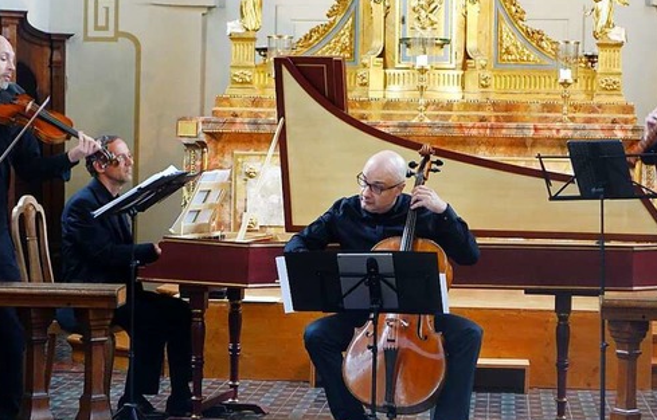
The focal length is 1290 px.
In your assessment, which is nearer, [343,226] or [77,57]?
[343,226]

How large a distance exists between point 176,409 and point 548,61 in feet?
13.1

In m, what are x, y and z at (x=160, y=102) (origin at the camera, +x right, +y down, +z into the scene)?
(-1.27, -0.81, 9.85)

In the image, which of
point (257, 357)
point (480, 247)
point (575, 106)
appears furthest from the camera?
point (575, 106)

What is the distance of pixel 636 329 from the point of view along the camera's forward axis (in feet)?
13.8

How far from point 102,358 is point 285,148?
1.47 meters

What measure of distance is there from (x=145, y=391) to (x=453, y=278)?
1.40 m

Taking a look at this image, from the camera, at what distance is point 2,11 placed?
874 cm

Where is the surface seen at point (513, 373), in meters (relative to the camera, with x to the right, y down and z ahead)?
(0.92, 0.81, 6.37)

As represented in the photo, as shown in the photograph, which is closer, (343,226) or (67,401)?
(343,226)

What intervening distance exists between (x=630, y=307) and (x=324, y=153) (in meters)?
1.81

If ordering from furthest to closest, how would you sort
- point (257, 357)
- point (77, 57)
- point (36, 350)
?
1. point (77, 57)
2. point (257, 357)
3. point (36, 350)

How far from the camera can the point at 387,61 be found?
8460mm

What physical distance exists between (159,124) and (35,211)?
171 inches

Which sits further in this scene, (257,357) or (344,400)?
(257,357)

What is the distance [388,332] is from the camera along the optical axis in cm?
457

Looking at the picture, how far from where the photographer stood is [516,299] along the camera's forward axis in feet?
23.2

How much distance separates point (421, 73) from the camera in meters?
8.14

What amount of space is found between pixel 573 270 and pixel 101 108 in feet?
17.4

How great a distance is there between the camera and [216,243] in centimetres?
527

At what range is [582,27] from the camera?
942 cm

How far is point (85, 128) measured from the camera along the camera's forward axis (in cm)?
986

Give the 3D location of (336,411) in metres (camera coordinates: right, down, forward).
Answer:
(0.03, 0.74, 4.77)
